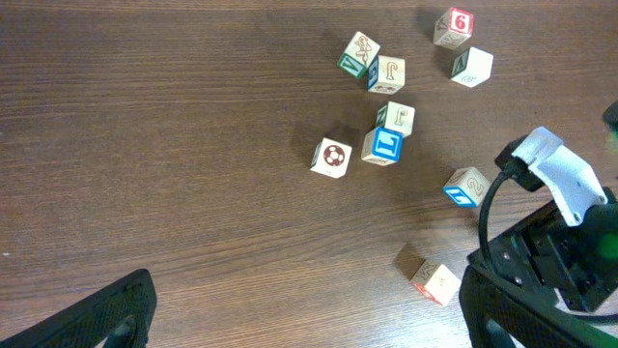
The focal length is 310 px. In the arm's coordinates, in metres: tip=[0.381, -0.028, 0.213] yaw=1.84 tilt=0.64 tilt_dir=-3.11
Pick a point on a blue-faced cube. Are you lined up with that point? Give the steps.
Blue-faced cube: at (382, 143)
Where the gripper would land if lowered straight down: (268, 243)
Error right in the image ≈ 0.110 m
Error up in the image ≈ 0.100 m
Image right, in the arm's axes = (cos(yaw), sin(yaw)) = (cos(1.84), sin(1.84)) = (-0.266, 0.964)
Image up, in the arm's axes = (-sin(yaw), cos(yaw)) = (-0.964, -0.266)
Move = error right × image right + error up × image up = 0.110 × (-0.266, 0.964) + 0.100 × (-0.964, -0.266) = (-0.126, 0.079) m
Goal = tip + move = (0.381, -0.028) + (-0.126, 0.079) = (0.255, 0.051) m
Length of the move = √((-0.126)² + 0.079²) = 0.149 m
Lined up (within 0.02 m)? 0.149 ≥ 0.02, so no
